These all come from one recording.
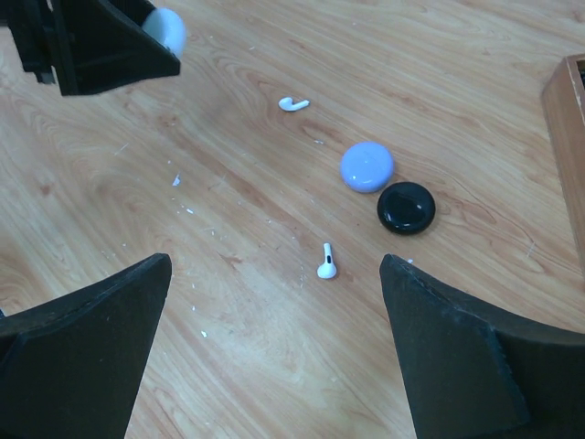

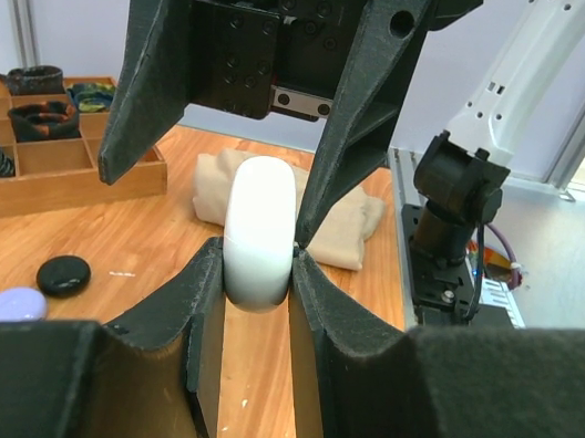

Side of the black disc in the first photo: right.
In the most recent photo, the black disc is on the left.
